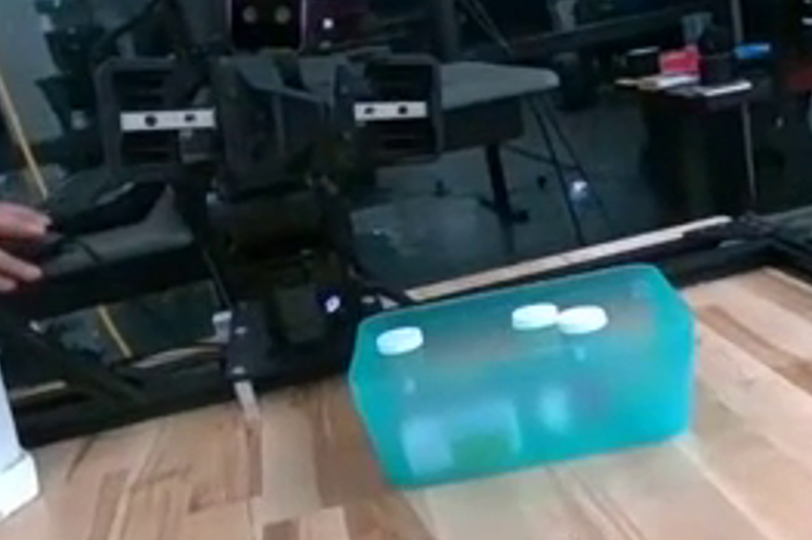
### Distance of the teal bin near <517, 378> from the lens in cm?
51.0 cm

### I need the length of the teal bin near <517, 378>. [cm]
17.4 cm

